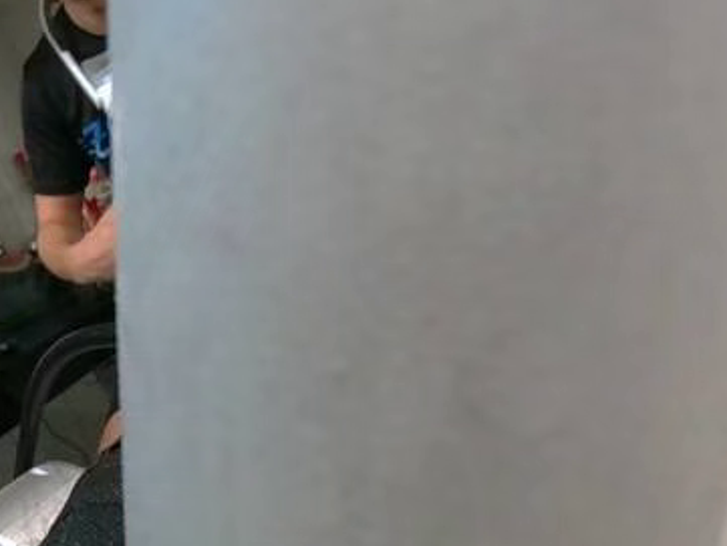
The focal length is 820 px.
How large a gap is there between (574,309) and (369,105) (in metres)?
0.016

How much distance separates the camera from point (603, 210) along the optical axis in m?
0.047

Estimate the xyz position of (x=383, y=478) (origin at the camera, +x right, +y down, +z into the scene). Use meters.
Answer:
(0.001, 0.013, 0.049)

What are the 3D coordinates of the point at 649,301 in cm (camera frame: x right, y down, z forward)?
(1.6, 0.2, 4.9)

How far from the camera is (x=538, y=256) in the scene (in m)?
0.046

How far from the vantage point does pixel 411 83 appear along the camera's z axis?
0.044m

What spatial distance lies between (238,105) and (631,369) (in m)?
0.028

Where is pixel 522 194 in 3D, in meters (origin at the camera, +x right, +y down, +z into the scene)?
(0.008, -0.004, 0.046)

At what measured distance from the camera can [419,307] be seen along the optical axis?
46 mm

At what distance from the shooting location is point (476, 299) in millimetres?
46

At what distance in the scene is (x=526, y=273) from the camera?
1.83 inches

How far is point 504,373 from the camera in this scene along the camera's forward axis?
1.87 inches

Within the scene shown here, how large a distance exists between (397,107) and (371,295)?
0.010 metres

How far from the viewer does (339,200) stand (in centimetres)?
4.6

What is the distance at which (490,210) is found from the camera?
0.045 metres
